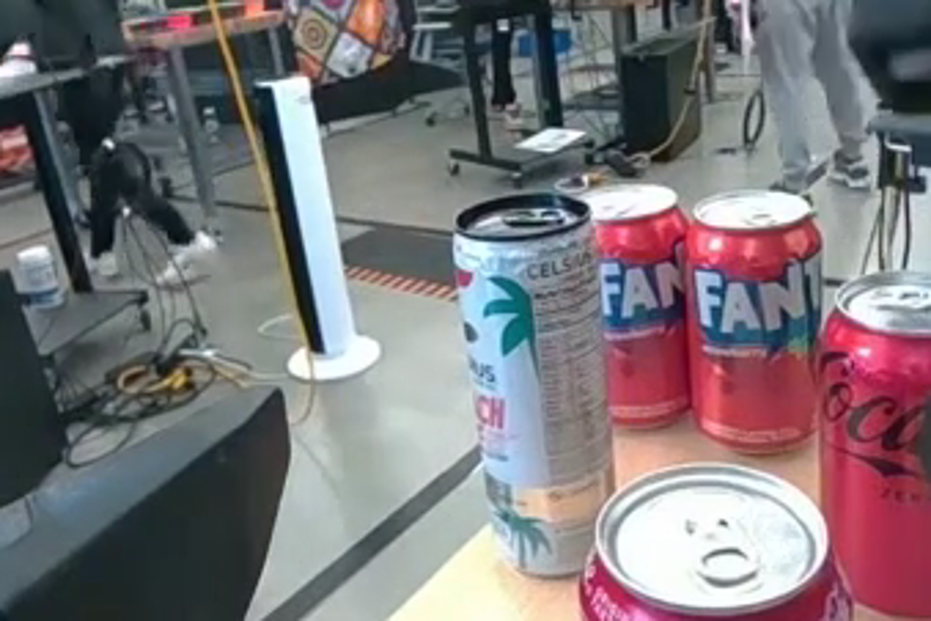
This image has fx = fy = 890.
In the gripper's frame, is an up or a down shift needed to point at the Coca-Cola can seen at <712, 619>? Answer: Down.
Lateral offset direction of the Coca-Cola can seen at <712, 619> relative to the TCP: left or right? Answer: Right.
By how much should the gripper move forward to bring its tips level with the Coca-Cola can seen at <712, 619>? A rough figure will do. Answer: 0.06m.
